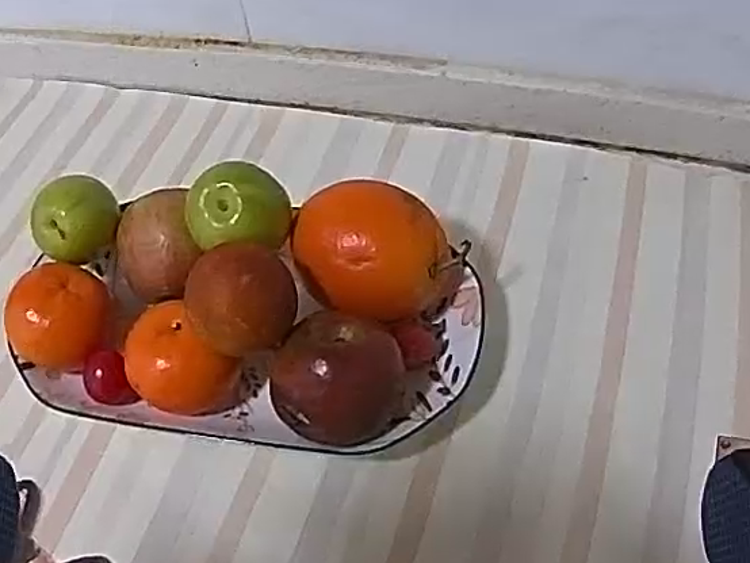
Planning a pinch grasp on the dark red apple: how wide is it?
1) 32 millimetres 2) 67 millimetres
2
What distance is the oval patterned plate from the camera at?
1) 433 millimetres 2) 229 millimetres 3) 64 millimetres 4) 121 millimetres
1
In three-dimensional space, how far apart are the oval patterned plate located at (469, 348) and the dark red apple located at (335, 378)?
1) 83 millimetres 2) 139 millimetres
1
